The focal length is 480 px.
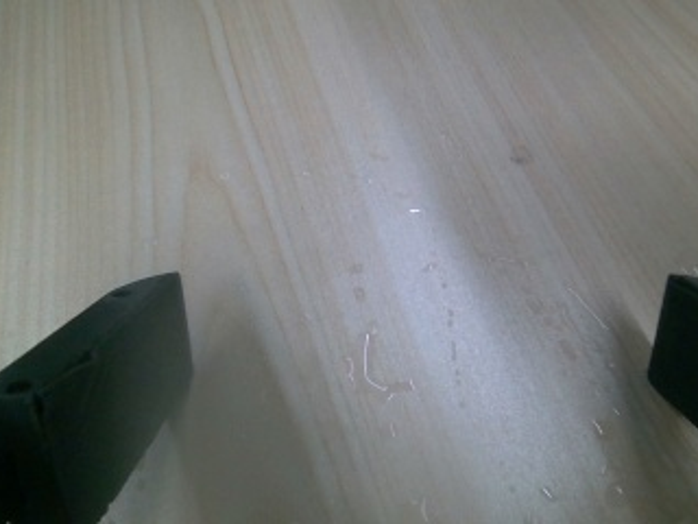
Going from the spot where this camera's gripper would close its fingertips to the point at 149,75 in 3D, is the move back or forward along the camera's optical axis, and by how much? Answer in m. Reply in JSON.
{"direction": "forward", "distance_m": 0.027}

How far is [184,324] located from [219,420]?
0.020m

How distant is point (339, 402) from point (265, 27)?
115 mm

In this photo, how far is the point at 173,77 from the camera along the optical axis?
0.138m

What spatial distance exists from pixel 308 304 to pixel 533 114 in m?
0.080

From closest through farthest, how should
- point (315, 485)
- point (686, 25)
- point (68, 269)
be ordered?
1. point (315, 485)
2. point (68, 269)
3. point (686, 25)

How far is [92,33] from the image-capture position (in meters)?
0.148

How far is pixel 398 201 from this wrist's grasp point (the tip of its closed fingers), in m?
0.022

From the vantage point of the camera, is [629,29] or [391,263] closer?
[391,263]

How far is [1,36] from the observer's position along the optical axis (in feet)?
0.489

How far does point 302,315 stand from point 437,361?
3.0cm

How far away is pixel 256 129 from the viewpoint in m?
0.127

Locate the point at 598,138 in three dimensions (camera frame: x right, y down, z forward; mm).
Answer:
(66, -33, 121)

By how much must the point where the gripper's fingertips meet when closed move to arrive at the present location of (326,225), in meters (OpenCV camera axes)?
(-0.021, -0.015, 0.002)

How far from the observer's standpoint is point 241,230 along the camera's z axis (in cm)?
11.4

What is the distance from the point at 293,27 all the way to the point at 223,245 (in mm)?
77

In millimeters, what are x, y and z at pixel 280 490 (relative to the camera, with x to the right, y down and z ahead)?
(-13, 42, 88)

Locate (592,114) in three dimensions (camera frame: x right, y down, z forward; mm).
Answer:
(66, -40, 125)

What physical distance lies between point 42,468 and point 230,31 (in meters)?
0.130

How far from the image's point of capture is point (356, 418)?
0.306 feet

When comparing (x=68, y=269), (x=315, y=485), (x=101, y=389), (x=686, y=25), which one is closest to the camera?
(x=101, y=389)

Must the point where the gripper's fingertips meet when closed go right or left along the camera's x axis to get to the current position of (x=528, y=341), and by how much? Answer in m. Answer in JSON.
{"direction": "right", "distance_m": 0.023}

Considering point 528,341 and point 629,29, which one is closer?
point 528,341

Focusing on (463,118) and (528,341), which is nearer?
(528,341)

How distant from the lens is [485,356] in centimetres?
9.7

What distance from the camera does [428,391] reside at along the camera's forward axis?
9.5 centimetres

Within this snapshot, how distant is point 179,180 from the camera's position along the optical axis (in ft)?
0.398
